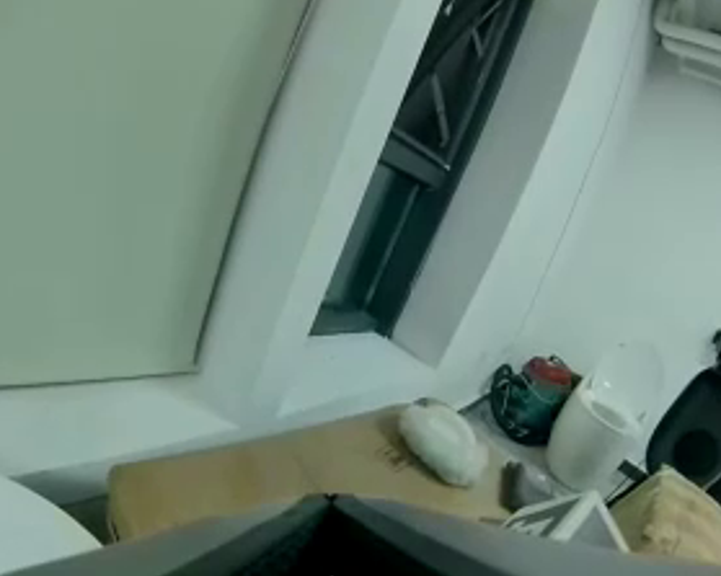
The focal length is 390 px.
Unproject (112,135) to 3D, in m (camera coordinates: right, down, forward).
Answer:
(-0.365, -0.233, 0.501)

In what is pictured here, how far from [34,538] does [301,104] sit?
0.73m

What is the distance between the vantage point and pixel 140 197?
0.58 m

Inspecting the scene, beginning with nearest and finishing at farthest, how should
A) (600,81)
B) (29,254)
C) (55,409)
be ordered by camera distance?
(29,254) < (55,409) < (600,81)

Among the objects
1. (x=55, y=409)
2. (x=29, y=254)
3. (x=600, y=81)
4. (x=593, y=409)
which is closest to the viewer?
(x=29, y=254)

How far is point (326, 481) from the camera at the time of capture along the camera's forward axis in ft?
1.74

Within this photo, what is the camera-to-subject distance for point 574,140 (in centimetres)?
141.2

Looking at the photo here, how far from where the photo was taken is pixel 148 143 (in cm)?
54.7

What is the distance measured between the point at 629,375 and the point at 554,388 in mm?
446

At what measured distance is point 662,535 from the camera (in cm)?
50.0

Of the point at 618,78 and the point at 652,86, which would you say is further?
the point at 652,86

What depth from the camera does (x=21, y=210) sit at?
0.45 metres

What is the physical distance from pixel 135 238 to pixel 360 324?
0.98m

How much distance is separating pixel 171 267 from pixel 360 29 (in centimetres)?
52.2

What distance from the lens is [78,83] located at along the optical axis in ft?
1.43

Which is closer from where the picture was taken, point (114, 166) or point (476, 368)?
point (114, 166)

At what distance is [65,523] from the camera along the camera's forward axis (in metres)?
0.32

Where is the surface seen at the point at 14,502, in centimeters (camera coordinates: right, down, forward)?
(-39.0, 23.8, 30.9)

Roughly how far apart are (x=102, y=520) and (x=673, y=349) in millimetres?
2916

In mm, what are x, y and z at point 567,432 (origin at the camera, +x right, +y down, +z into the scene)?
(1138, 777, 1921)

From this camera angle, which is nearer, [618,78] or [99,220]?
[99,220]

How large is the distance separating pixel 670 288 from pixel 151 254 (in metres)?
2.77

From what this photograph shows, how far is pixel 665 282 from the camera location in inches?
84.44
